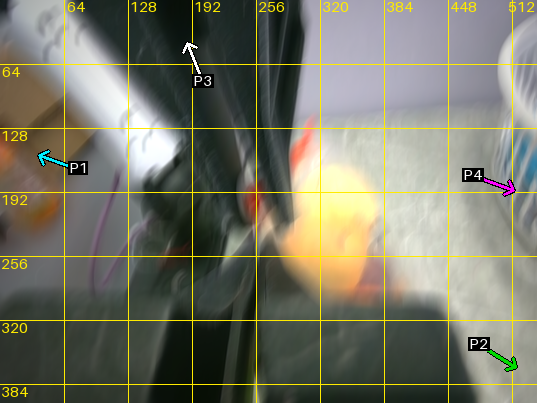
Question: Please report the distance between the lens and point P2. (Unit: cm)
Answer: 31.3 cm.

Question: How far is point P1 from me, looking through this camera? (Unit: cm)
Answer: 63.8 cm.

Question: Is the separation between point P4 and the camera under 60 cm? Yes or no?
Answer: Yes.

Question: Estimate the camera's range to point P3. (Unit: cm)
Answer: 8.7 cm.

